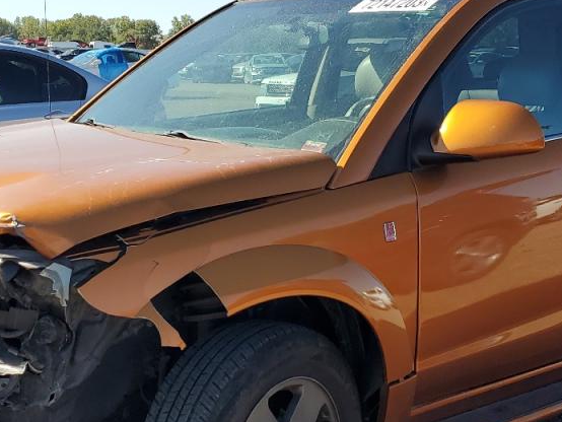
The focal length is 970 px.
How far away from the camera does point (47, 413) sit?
2610 mm

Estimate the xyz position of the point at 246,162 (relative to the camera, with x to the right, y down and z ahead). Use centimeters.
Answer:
(-10, -14, 292)

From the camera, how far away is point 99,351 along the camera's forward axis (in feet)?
8.85

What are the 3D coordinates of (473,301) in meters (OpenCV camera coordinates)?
(0.65, 0.31, 3.28)

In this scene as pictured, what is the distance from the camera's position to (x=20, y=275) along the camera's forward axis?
2480 mm

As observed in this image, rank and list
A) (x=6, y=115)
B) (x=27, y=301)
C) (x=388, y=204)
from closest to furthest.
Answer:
(x=27, y=301) < (x=388, y=204) < (x=6, y=115)

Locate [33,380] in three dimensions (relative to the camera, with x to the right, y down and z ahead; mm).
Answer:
(-652, 449, 2560)

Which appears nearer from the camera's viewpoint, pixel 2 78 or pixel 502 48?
pixel 502 48

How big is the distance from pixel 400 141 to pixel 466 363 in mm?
835

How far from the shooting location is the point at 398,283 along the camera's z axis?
3045mm

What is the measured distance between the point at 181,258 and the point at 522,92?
1621 millimetres

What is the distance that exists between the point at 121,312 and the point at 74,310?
0.15m

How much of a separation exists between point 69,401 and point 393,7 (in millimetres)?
1854

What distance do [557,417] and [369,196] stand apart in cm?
195

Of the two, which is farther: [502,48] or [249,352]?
[502,48]

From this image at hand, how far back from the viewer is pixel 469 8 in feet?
11.2

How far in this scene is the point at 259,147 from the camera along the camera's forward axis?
318 cm

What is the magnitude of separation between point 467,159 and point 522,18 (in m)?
0.82

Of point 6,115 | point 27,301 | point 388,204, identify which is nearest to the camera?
point 27,301

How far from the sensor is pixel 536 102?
11.9 feet

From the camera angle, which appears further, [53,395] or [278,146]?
[278,146]

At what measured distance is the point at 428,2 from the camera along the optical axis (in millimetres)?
3520

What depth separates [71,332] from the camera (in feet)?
8.44
